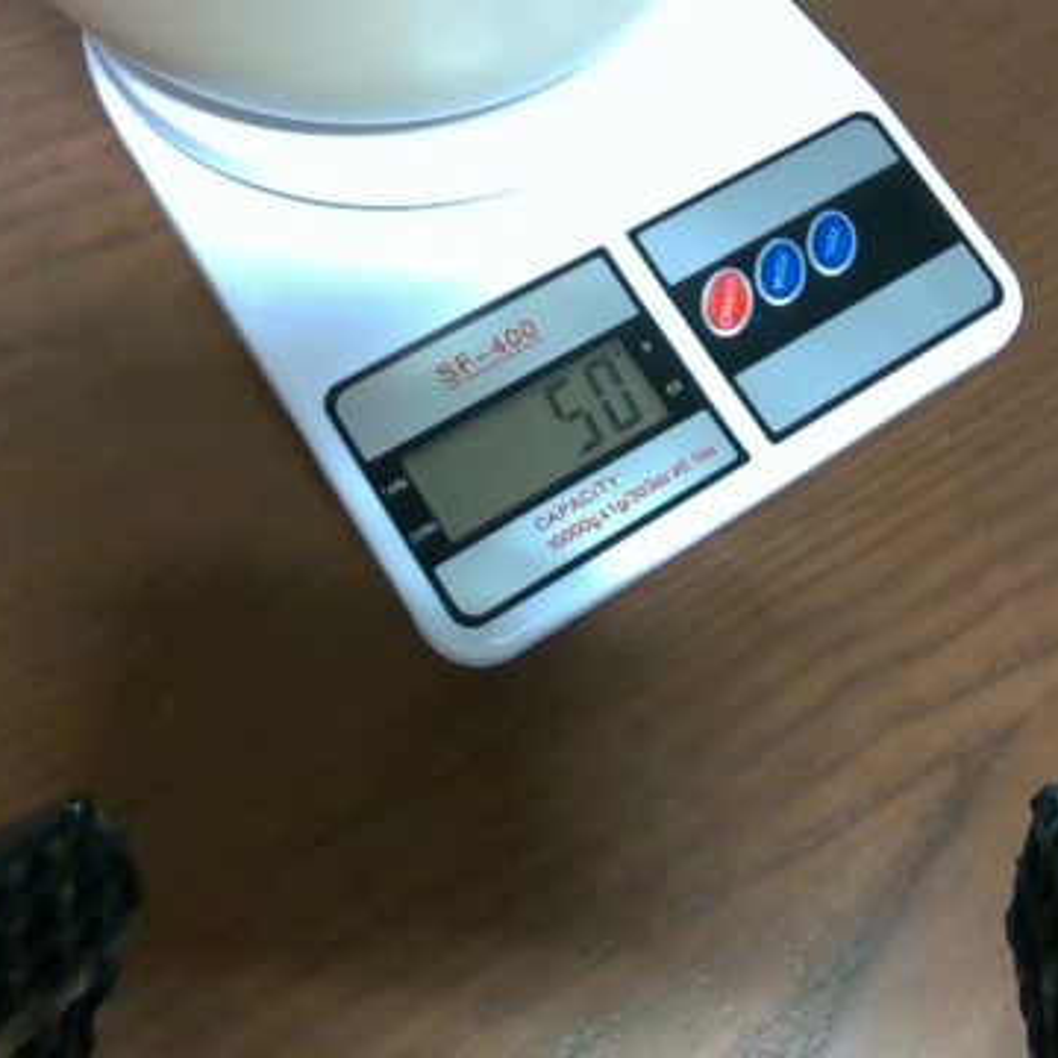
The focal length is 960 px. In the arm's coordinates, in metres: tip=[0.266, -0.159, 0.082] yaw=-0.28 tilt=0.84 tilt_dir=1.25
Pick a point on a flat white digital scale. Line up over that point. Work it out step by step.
Flat white digital scale: pixel (530, 439)
Going straight down, the gripper lands at: (550, 890)
Gap right in the picture ≈ -0.006 m
Gap up in the picture ≈ 0.083 m
Picture right, in the arm's axes = (cos(yaw), sin(yaw)) = (cos(-0.28), sin(-0.28)) = (0.961, -0.276)
Picture up, in the arm's axes = (-sin(yaw), cos(yaw)) = (0.276, 0.961)
Move = gap right × picture right + gap up × picture up = -0.006 × (0.961, -0.276) + 0.083 × (0.276, 0.961) = (0.017, 0.081) m
New position = tip + move = (0.266, -0.159) + (0.017, 0.081) = (0.283, -0.078) m
Length of the move = √(0.017² + 0.081²) = 0.083 m
Already lined up (within 0.02 m)? 0.083 ≥ 0.02, so no
